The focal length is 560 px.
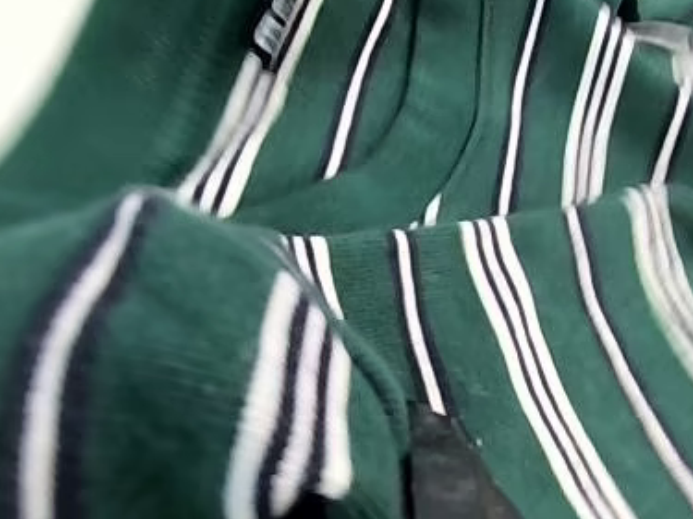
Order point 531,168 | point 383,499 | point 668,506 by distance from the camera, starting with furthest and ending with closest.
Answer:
point 531,168 → point 668,506 → point 383,499

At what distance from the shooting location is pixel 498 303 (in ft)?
0.416

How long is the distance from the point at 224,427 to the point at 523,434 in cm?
7.6

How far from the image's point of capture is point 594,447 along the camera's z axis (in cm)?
11.7

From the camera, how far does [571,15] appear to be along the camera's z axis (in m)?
0.180

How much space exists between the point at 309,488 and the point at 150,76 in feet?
0.382

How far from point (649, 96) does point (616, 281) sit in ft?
0.240

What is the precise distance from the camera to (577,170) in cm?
16.3

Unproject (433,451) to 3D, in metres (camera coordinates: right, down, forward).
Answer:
(0.011, 0.024, 0.066)

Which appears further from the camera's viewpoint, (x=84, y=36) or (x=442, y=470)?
(x=84, y=36)

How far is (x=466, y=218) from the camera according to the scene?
0.468 ft

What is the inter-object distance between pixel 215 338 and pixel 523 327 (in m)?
0.083

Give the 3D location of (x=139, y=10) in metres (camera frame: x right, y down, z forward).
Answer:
(-0.047, -0.057, 0.147)

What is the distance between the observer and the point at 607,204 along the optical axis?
154 mm

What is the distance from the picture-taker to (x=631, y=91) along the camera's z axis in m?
0.178

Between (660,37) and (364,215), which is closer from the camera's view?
(364,215)

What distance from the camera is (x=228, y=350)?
62 millimetres

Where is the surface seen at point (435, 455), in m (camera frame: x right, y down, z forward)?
(0.011, 0.024, 0.065)

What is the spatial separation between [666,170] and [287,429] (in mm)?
160

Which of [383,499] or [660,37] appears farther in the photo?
[660,37]

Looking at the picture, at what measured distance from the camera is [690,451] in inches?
4.84

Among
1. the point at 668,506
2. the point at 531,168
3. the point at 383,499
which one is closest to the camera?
the point at 383,499
